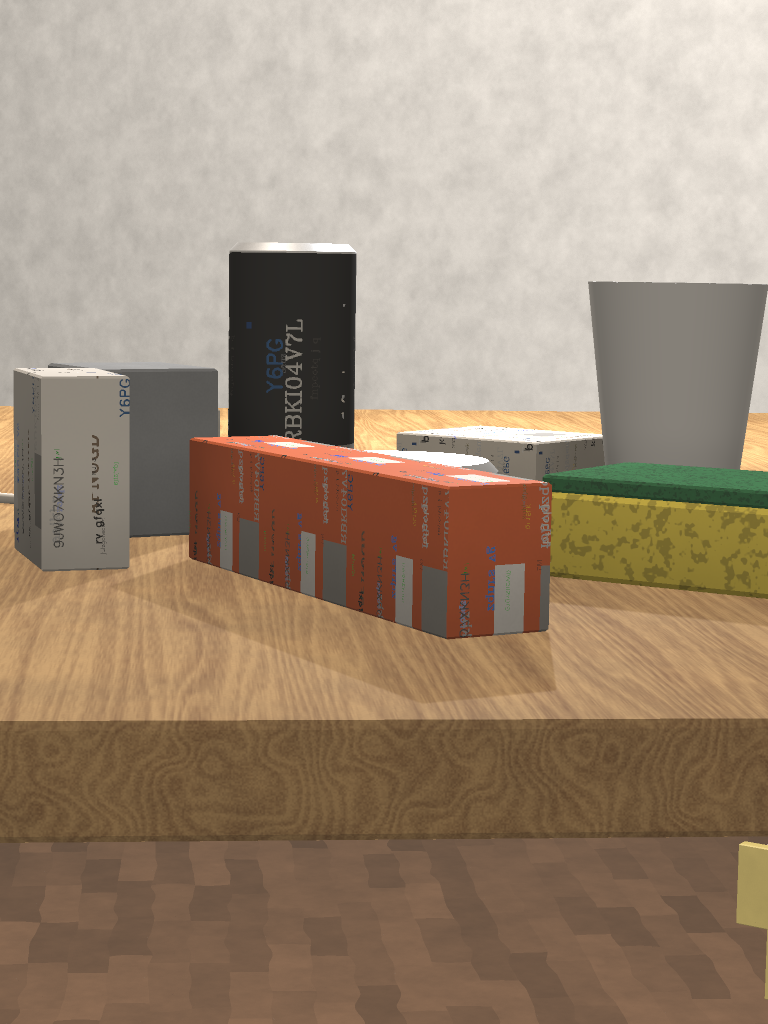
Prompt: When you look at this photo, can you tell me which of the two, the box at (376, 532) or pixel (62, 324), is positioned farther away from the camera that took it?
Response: Pixel (62, 324)

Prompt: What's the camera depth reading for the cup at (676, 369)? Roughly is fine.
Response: 951 mm

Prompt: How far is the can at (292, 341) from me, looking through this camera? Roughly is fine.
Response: 1073 mm

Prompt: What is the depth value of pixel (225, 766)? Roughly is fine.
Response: 513 mm

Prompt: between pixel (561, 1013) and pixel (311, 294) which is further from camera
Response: Pixel (561, 1013)

